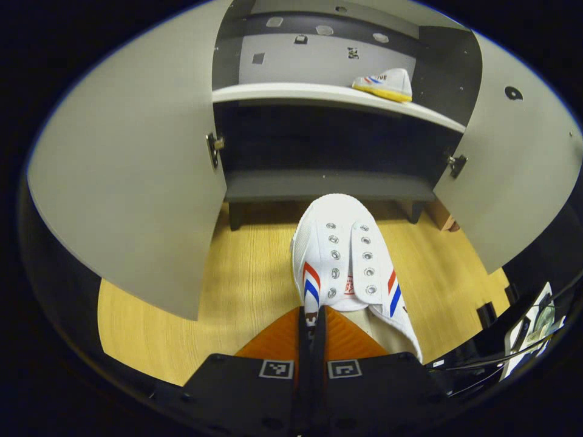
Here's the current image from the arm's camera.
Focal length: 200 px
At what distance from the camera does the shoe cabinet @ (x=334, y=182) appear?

It's about 13.6 inches away.

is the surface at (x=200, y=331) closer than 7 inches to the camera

no

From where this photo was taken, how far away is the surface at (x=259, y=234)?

15.4 inches or so.

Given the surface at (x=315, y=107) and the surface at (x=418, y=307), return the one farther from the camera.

I think the surface at (x=315, y=107).

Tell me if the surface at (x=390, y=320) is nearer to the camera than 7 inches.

yes

